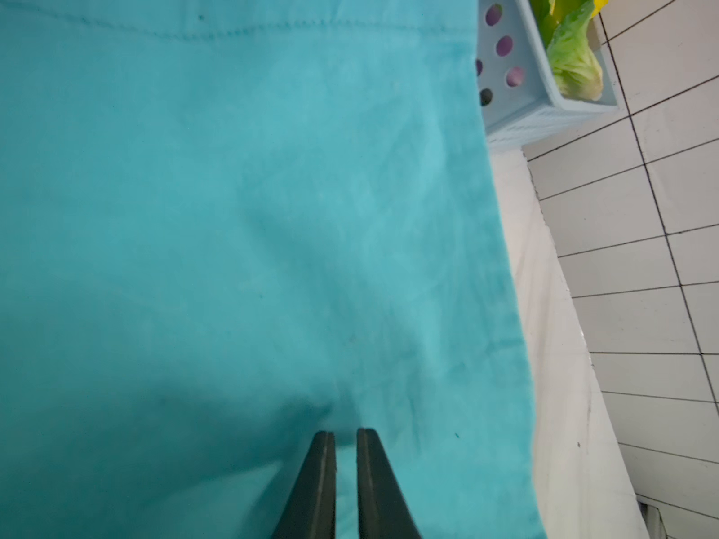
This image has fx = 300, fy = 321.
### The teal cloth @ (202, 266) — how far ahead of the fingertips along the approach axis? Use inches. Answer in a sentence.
In the pointing direction, the distance still to close between the jaws and the teal cloth @ (202, 266) is 0.3 inches.

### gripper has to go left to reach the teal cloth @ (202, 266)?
yep

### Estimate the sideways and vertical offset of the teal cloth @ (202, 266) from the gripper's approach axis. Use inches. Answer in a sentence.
To line the gripper up with the teal cloth @ (202, 266) in its own frame, it should move 1.3 inches to the left and 2.1 inches up.

